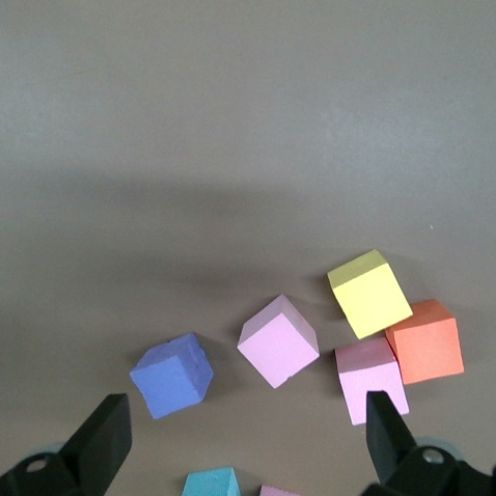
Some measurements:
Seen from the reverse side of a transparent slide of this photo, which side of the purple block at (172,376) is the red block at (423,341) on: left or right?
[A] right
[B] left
B
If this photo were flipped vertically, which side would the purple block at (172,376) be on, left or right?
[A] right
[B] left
B
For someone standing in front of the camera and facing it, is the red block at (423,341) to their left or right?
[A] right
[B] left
B
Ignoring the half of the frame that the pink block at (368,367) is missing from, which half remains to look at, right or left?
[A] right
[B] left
A
